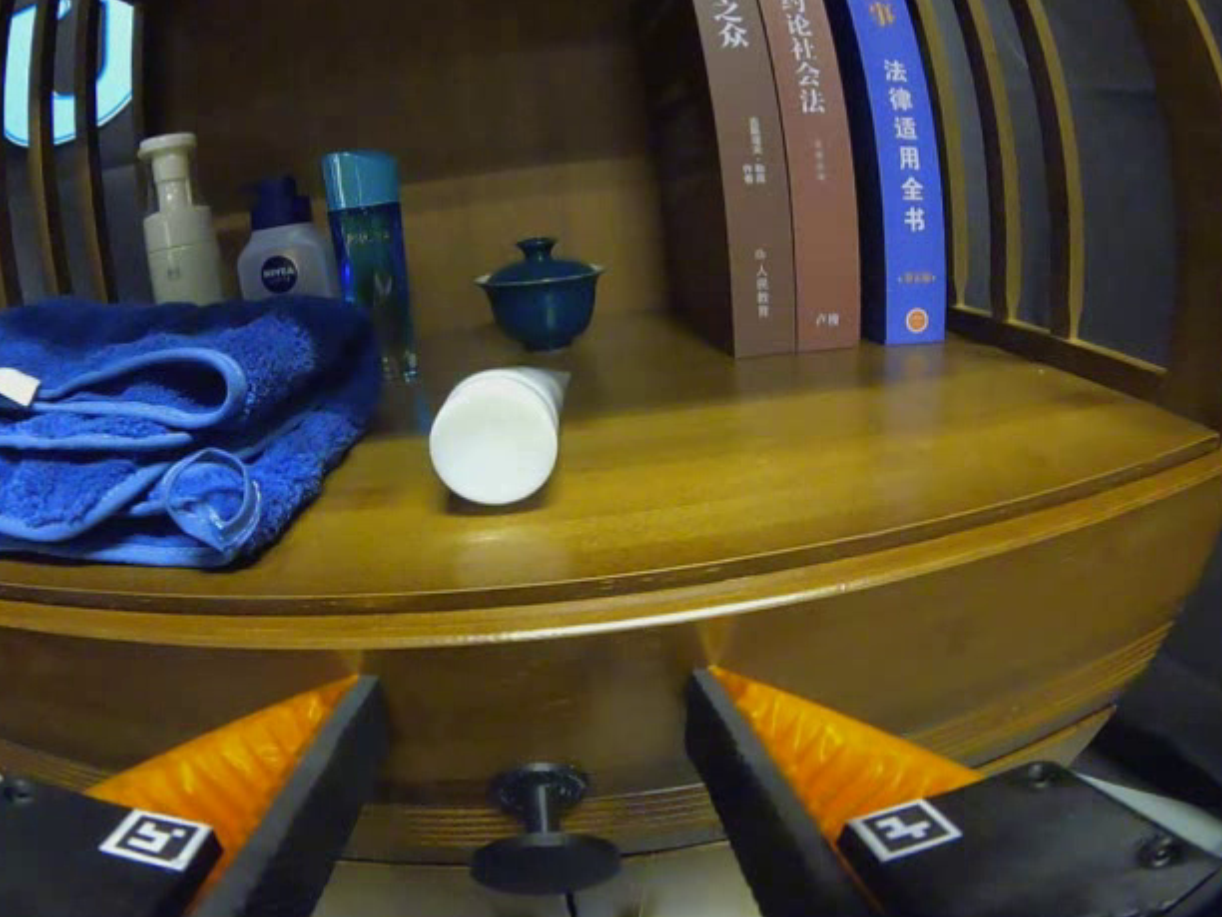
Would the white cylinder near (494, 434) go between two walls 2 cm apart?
No
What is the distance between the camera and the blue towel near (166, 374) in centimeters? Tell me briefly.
18.4 cm, roughly.
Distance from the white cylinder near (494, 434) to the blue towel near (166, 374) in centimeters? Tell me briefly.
Roughly 10.7 cm.
